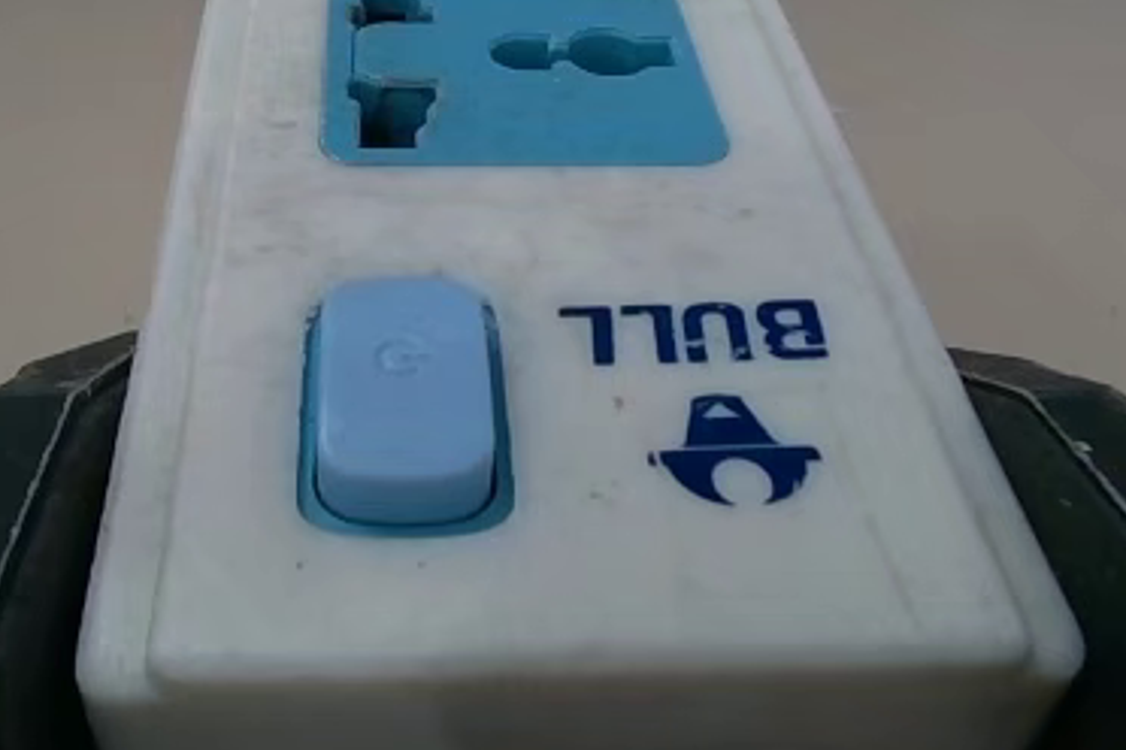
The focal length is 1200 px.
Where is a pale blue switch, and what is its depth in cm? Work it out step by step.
Pixel: (404, 412)
Edges: (304, 405), (503, 405)
Apparent size = 503 - 304 = 199 px
True size ≈ 1.1 cm
Depth = focal length × true size / apparent size = 1200 × 1.1 / 199 = 6.6 cm
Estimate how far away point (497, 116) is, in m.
0.094
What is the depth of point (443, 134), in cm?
9.2
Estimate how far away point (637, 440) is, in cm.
7.1
